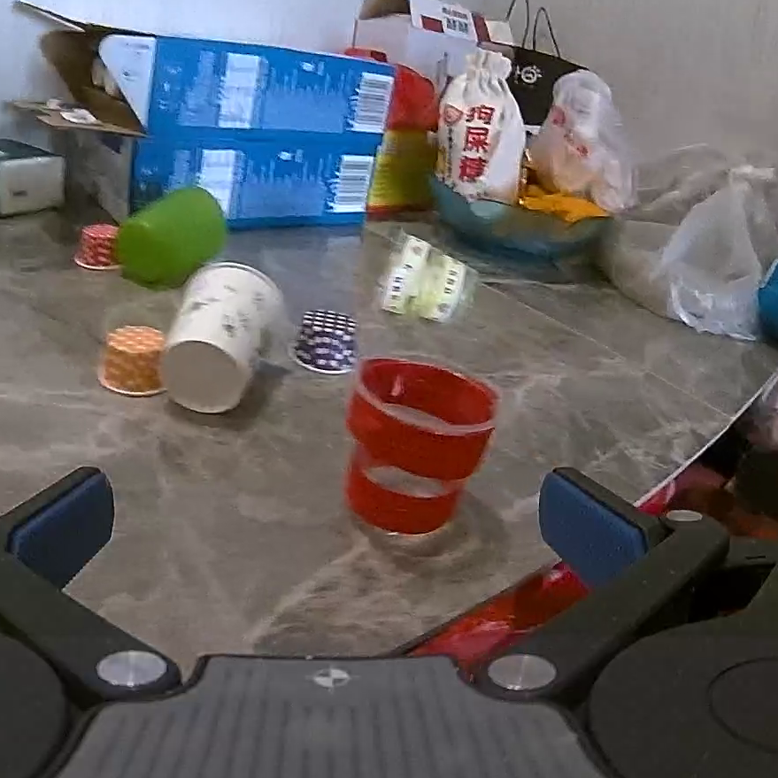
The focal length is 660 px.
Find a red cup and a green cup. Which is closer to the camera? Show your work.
Red cup: pixel (415, 455), depth ≈ 27.9 cm
Green cup: pixel (180, 232), depth ≈ 53.8 cm
Comparison: 27.9 < 53.8
Answer: red cup
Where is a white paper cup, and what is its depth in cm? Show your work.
Pixel: (234, 307)
Opposite edges: (179, 404), (254, 268)
Span in the image = √((254 − 179)² + (404 − 268)²) = 155 px
Actual span ≈ 9.7 cm
Depth = focal length × actual span / span in the image = 660 × 9.7 / 155 = 41.3 cm
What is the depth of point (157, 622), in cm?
23.9
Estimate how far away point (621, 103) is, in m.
1.04
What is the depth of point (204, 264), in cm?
58.6
